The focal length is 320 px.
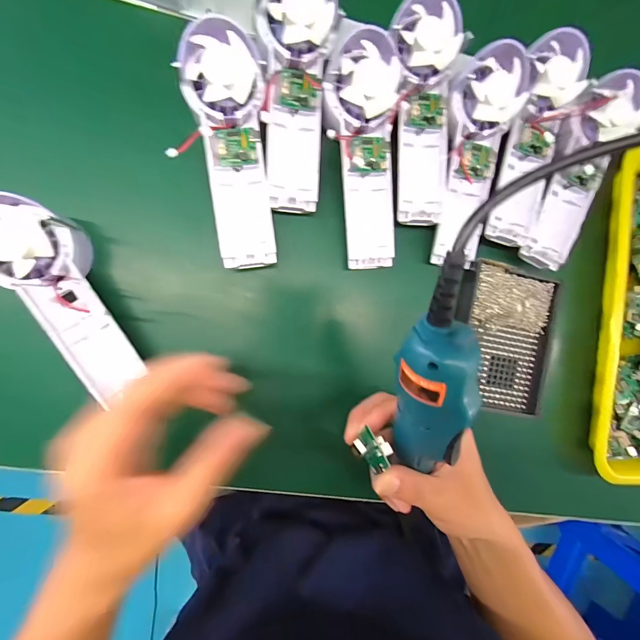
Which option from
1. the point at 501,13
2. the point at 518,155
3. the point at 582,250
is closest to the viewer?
the point at 518,155

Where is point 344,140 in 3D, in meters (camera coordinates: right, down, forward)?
(0.020, -0.148, 0.267)

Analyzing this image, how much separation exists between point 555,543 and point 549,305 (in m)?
1.17

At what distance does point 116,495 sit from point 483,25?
0.90m

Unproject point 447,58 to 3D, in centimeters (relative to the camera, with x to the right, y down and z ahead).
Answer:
(10.4, -21.4, 26.5)

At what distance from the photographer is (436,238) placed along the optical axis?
0.29 metres

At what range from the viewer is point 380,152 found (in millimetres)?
275

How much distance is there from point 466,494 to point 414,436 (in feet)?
0.25

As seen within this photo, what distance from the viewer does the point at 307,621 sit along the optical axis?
27.7 cm

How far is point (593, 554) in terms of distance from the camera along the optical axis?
96.0cm

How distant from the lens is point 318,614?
0.28 metres

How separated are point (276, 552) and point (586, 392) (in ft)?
1.20

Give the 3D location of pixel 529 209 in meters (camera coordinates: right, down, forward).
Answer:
(0.191, -0.101, 0.295)

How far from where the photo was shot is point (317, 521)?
37.2 centimetres

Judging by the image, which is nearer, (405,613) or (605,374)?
(405,613)

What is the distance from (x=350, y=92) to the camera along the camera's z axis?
10.10 inches

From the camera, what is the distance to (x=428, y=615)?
0.889 feet

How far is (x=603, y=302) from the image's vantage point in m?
0.33

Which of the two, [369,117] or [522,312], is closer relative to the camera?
[369,117]

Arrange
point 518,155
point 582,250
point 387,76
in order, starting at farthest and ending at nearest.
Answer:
1. point 582,250
2. point 518,155
3. point 387,76

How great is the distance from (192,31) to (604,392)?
47.3 centimetres

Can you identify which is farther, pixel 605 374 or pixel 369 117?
pixel 605 374

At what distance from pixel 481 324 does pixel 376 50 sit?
24.4cm
